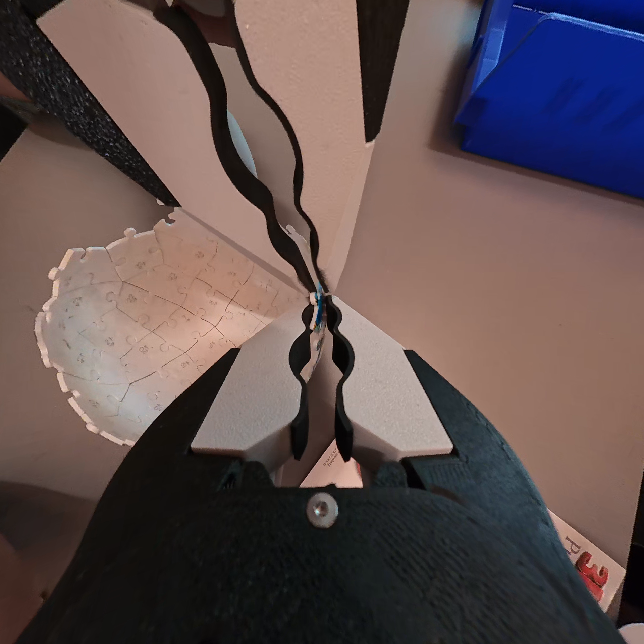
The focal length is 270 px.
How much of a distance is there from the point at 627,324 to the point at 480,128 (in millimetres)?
199

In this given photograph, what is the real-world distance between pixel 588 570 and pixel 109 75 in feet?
1.137

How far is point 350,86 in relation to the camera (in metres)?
0.065

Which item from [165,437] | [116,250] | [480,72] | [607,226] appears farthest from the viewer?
[607,226]

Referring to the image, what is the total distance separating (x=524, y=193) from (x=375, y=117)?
9.70 inches

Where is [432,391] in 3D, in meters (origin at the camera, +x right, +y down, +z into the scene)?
(0.032, 0.020, 0.079)

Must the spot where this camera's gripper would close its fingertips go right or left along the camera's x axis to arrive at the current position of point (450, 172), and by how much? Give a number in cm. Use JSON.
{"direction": "right", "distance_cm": 11.6}

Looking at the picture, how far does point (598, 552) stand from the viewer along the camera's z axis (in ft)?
0.615

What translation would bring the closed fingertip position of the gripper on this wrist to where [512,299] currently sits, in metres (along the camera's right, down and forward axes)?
(0.157, -0.004, 0.070)

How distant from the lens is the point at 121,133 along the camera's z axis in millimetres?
69

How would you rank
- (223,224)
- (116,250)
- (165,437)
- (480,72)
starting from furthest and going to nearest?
(480,72), (116,250), (223,224), (165,437)

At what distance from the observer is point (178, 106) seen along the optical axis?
6.5 cm

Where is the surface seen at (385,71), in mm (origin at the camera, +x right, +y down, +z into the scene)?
(15, -59, 64)

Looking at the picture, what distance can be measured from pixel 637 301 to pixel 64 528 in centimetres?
46.7

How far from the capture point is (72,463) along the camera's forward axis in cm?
19.4

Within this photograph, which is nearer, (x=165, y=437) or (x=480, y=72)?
(x=165, y=437)

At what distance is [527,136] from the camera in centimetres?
21.6

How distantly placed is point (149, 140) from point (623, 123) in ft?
0.960

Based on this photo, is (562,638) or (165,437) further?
(165,437)

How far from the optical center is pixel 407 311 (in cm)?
22.0

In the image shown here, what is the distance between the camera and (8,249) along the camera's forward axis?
224 millimetres

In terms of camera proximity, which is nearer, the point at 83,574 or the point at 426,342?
the point at 83,574

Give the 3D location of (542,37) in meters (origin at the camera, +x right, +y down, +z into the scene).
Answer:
(0.126, -0.163, 0.155)

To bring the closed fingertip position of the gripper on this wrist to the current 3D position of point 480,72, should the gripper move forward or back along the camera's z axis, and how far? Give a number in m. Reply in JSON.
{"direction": "forward", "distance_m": 0.050}

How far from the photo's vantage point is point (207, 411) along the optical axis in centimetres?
7.2

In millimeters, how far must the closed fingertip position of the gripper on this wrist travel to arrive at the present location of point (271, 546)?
120

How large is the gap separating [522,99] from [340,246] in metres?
0.205
